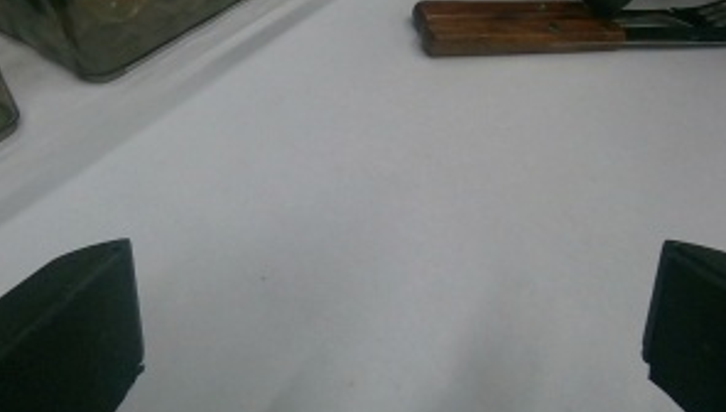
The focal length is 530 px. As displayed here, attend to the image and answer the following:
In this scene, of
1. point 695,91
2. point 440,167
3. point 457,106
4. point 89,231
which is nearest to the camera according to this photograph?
point 89,231

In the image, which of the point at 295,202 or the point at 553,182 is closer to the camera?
the point at 295,202

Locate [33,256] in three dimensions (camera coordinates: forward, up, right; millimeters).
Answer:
(149, -14, -95)

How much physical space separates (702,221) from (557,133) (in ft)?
0.194

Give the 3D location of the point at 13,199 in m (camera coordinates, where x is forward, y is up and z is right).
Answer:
(0.161, 0.002, -0.109)

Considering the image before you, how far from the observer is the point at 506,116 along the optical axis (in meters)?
0.216

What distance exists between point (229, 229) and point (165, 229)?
1.9 cm

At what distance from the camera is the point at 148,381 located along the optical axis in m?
0.130

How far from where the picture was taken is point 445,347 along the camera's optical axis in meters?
0.147

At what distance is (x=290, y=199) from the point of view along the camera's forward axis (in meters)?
0.174

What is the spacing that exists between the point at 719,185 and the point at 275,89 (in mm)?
173

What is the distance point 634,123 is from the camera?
222mm

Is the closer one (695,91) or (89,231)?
(89,231)

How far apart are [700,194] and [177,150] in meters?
0.189

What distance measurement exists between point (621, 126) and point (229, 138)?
0.156m

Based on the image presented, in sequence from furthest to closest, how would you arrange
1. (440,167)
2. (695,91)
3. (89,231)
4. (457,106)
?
1. (695,91)
2. (457,106)
3. (440,167)
4. (89,231)

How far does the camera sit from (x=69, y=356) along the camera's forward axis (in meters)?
0.067

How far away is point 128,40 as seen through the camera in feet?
0.659

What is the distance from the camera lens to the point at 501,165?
19.7cm

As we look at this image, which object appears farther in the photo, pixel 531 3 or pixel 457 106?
pixel 531 3

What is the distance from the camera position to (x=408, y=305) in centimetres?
15.4

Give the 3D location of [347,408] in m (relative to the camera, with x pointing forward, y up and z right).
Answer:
(0.132, -0.051, -0.004)
